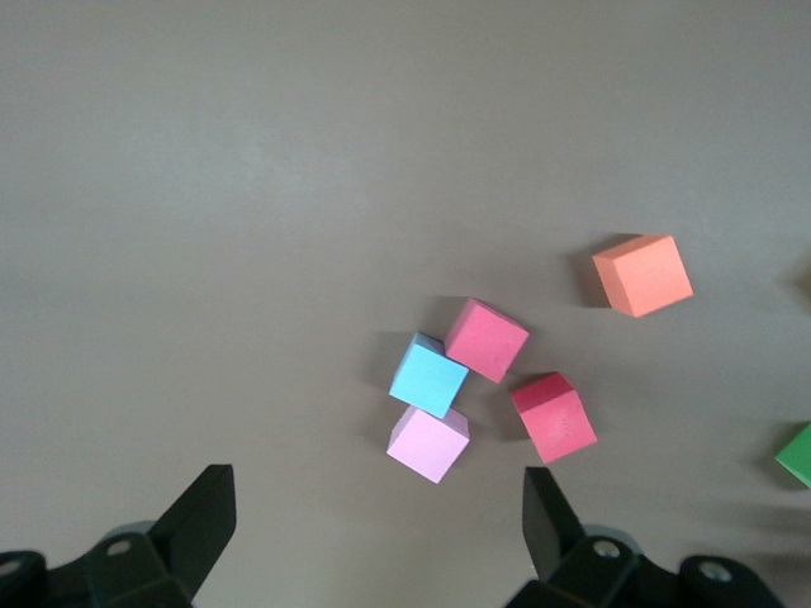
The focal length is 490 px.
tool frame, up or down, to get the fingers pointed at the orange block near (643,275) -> Up
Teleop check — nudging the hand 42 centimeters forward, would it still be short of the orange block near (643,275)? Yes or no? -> No
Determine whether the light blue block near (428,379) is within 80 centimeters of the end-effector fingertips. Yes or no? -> Yes
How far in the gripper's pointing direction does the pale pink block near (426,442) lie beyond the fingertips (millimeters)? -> 332 millimeters
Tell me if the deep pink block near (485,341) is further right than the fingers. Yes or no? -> Yes
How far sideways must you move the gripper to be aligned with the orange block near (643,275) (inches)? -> Right by 9.2 inches
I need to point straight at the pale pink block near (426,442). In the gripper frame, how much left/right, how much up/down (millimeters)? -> Right by 27 millimeters, then down by 104 millimeters
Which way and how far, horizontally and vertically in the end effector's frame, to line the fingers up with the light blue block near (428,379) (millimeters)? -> Right by 29 millimeters, then down by 36 millimeters
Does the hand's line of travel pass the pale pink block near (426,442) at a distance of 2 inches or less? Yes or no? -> No
